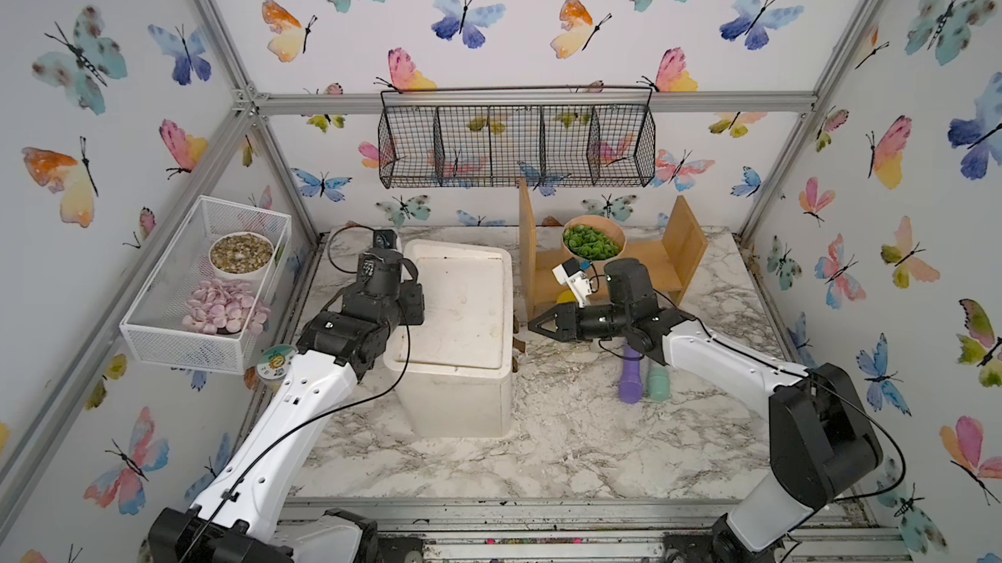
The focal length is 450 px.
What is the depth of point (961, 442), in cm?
66.7
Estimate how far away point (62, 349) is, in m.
0.563
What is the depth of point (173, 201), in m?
0.745
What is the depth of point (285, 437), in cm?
44.1
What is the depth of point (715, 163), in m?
1.103
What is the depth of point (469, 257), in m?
0.863
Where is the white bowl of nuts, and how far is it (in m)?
(237, 255), 0.736 m
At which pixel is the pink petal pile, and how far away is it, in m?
(215, 305), 0.636 m
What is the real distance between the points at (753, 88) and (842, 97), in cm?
16.5
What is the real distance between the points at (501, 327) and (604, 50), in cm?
59.1
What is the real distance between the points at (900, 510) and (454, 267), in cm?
88.1
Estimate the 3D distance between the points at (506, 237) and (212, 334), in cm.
75.3
